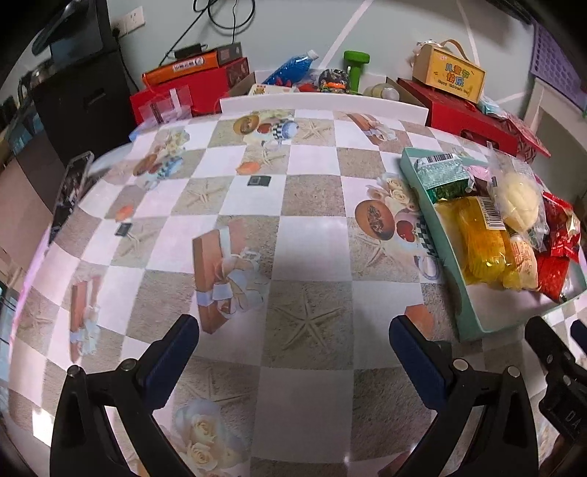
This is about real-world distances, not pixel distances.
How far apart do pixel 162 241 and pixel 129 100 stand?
22.72 inches

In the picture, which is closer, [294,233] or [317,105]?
[294,233]

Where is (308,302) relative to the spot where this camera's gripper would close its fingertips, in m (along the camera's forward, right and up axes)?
(0.032, 0.012, -0.002)

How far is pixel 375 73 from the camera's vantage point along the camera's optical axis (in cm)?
48.9

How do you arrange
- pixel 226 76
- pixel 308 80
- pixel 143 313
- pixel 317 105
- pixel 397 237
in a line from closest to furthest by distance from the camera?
pixel 143 313 → pixel 397 237 → pixel 317 105 → pixel 226 76 → pixel 308 80

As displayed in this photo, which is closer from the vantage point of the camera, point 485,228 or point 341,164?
point 485,228

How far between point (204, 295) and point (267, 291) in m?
0.052

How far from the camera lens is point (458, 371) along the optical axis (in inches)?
2.16

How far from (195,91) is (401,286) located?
0.586 m

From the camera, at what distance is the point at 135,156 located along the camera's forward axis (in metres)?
0.301

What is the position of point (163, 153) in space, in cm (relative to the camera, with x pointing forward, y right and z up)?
(29.5, -20.7, 15.9)

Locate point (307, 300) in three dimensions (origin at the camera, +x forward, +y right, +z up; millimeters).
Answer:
(163, 11, -35)

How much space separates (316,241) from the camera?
192 mm

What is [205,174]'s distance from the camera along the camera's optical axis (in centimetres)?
25.8

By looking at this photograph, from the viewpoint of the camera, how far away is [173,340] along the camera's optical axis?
78mm

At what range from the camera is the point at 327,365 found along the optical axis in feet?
0.446

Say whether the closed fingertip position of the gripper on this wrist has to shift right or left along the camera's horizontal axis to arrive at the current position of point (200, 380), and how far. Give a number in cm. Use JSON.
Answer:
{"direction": "left", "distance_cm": 6.5}

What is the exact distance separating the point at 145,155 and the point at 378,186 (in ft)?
1.205

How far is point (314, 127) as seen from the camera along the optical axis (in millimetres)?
296

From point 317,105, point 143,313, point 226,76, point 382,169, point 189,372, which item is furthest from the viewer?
point 226,76

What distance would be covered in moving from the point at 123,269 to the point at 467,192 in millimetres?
372

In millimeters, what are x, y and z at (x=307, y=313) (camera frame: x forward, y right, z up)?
(158, 11, -44)

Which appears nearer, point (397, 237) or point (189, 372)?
point (189, 372)

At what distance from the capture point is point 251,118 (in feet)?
1.008

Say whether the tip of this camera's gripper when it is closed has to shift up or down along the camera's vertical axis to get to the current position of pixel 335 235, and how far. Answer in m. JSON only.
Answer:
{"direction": "up", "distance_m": 0.050}

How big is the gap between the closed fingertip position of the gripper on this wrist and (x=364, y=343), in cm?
5.9

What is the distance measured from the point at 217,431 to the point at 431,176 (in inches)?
11.63
